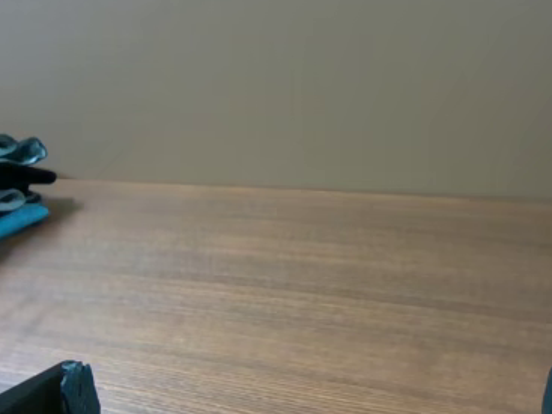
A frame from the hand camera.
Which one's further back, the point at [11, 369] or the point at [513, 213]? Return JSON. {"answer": "point at [513, 213]"}
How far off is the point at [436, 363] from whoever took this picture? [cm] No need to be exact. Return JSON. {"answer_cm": 34}
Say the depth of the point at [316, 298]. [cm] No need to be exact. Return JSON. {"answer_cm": 43}
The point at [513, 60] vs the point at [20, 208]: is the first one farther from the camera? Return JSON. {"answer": false}
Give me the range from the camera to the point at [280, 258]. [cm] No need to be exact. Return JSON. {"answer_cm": 50}
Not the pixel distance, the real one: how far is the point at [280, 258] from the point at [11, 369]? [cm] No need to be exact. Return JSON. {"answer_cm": 25}
